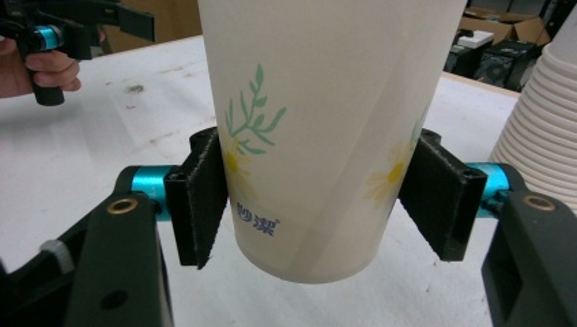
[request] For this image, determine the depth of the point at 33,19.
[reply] 21.0 cm
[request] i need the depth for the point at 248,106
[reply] 7.0 cm
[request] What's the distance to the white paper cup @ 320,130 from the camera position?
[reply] 6.7 cm
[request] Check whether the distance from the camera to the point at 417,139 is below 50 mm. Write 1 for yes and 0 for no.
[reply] 0
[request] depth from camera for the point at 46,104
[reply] 29.5 cm
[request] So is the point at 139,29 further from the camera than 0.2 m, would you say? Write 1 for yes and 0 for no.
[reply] 1
